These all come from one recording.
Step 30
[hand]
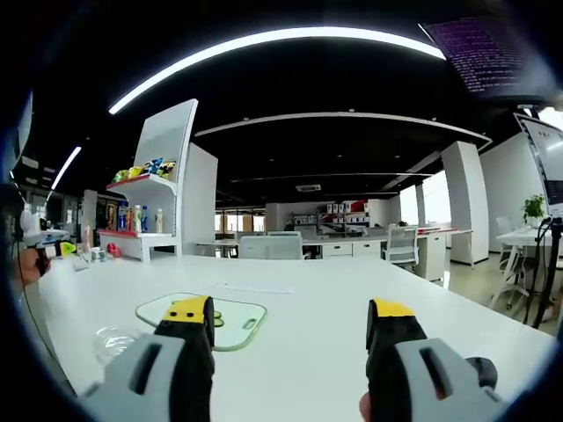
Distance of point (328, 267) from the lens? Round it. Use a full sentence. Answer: Measured from the camera, point (328, 267) is 85 centimetres away.
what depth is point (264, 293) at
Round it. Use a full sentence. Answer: The image puts point (264, 293) at a depth of 51 centimetres.
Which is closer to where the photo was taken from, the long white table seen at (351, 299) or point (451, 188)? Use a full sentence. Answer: Between the long white table seen at (351, 299) and point (451, 188), the one that comes first in depth is the long white table seen at (351, 299).
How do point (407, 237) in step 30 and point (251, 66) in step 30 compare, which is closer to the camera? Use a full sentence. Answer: Checking point (407, 237) in step 30 against point (251, 66) in step 30, the one with less depth is point (251, 66) in step 30.
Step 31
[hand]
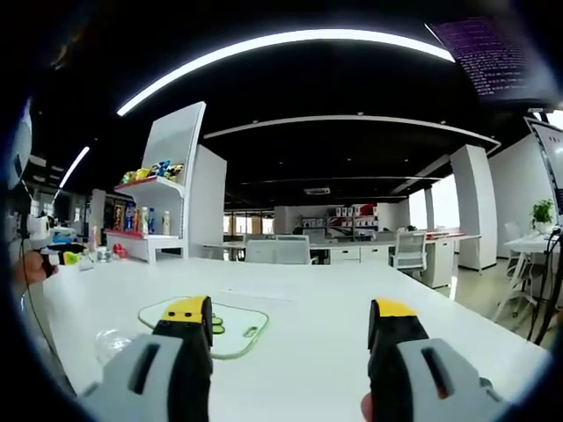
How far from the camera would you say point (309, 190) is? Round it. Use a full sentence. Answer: The camera is separated from point (309, 190) by 525 centimetres.
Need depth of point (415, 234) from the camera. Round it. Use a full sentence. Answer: The depth of point (415, 234) is 213 centimetres.
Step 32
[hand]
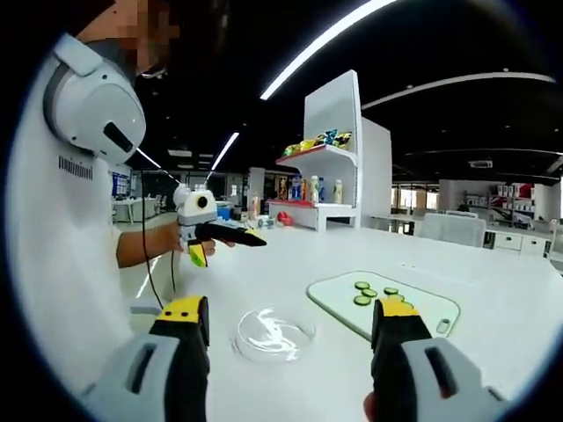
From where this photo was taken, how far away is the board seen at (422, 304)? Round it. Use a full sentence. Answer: The depth of the board seen at (422, 304) is 25 centimetres.
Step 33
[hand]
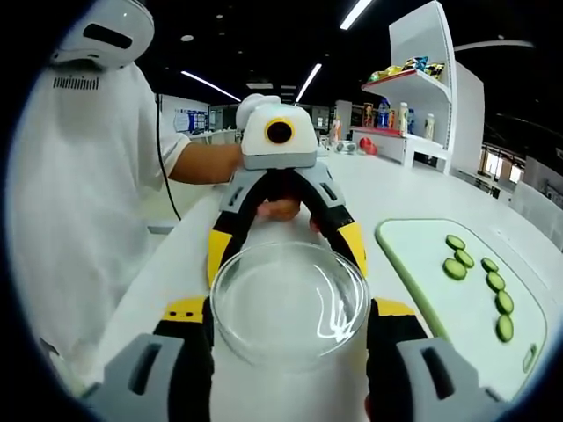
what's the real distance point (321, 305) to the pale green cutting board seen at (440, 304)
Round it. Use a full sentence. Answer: Point (321, 305) and the pale green cutting board seen at (440, 304) sit about 10 centimetres from each other.
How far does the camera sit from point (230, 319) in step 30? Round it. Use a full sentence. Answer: Point (230, 319) in step 30 is at a depth of 32 centimetres.
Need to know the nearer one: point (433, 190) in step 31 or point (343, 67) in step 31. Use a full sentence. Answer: In the depth comparison of point (433, 190) in step 31 and point (343, 67) in step 31, the closer one is point (343, 67) in step 31.
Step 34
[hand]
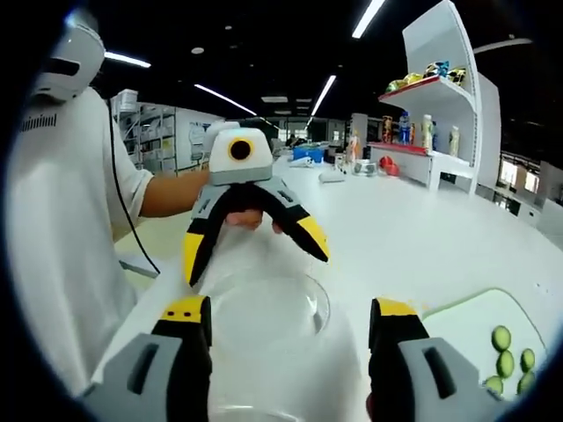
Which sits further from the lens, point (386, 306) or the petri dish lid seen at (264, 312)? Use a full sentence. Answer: For the petri dish lid seen at (264, 312) versus point (386, 306), the deeper object is the petri dish lid seen at (264, 312).
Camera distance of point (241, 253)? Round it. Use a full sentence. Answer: From the lens, point (241, 253) is about 23 centimetres away.
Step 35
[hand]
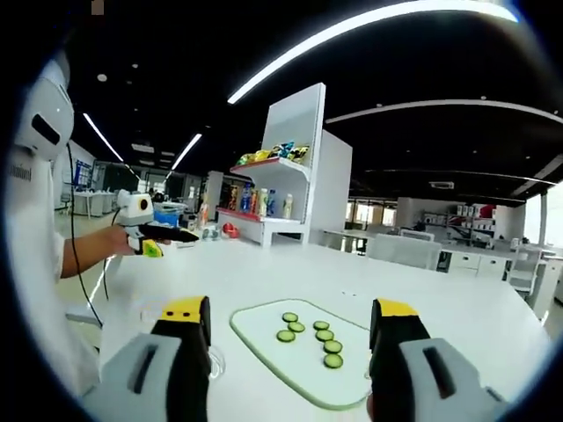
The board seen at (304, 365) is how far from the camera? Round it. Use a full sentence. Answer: The camera is separated from the board seen at (304, 365) by 20 centimetres.
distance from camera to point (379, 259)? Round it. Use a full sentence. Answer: Seen from the camera, point (379, 259) lies at a depth of 105 centimetres.
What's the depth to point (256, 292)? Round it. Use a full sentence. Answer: The image puts point (256, 292) at a depth of 45 centimetres.
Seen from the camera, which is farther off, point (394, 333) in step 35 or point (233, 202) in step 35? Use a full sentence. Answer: Seen from the camera, of point (394, 333) in step 35 and point (233, 202) in step 35 the further one is point (233, 202) in step 35.
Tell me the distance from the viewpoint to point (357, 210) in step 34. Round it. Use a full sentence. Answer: Measured from the camera, point (357, 210) in step 34 is 39 centimetres away.
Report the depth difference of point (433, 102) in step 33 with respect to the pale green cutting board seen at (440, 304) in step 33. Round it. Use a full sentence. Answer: How much farther point (433, 102) in step 33 is than the pale green cutting board seen at (440, 304) in step 33 from the camera: 63 centimetres.
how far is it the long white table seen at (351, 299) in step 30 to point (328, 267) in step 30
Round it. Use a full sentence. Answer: The real-world distance between the long white table seen at (351, 299) in step 30 and point (328, 267) in step 30 is approximately 42 centimetres.
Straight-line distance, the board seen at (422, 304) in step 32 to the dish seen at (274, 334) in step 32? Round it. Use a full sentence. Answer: Going straight from the board seen at (422, 304) in step 32 to the dish seen at (274, 334) in step 32 covers 27 centimetres.
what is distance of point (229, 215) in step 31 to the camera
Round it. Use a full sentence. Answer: Point (229, 215) in step 31 is at a depth of 559 centimetres.
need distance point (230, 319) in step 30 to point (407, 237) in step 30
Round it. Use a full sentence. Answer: Point (407, 237) in step 30 lies at a distance from point (230, 319) in step 30 of about 257 centimetres.
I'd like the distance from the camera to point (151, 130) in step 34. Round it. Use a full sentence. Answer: Relative to the camera, point (151, 130) in step 34 sits at a depth of 331 centimetres.
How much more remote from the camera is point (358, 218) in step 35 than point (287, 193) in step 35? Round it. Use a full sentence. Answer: Relative to the camera, point (358, 218) in step 35 is deeper than point (287, 193) in step 35 by 409 centimetres.
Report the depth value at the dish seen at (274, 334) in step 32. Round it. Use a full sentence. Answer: By my estimate, the dish seen at (274, 334) in step 32 is 21 centimetres from the camera.
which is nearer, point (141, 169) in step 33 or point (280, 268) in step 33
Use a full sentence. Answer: Measured from the camera, the closer of point (141, 169) in step 33 and point (280, 268) in step 33 is point (280, 268) in step 33.
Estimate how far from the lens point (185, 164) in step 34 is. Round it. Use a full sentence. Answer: Point (185, 164) in step 34 has a depth from the camera of 514 centimetres.
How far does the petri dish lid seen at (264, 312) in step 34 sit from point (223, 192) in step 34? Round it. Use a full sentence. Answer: The vector from point (223, 192) in step 34 to the petri dish lid seen at (264, 312) in step 34 has a length of 14 centimetres.
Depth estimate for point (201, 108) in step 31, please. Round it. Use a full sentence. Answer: Measured from the camera, point (201, 108) in step 31 is 129 centimetres away.
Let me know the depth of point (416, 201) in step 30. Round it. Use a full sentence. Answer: The image puts point (416, 201) in step 30 at a depth of 502 centimetres.
